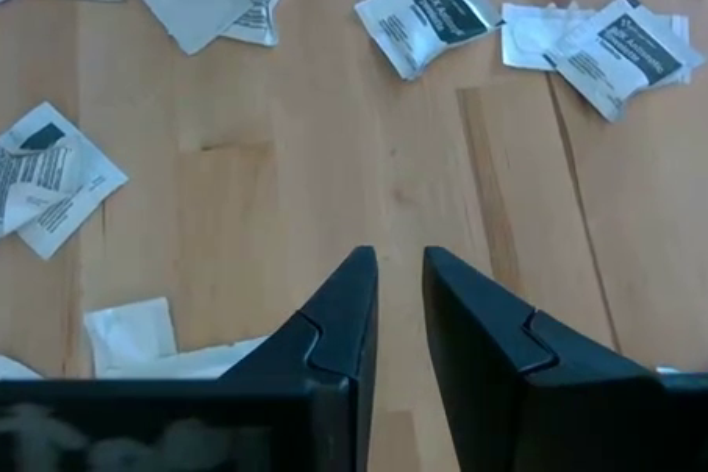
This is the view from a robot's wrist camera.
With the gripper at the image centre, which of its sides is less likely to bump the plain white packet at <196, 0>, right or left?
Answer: right
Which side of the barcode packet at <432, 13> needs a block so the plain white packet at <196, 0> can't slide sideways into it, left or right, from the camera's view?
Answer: left
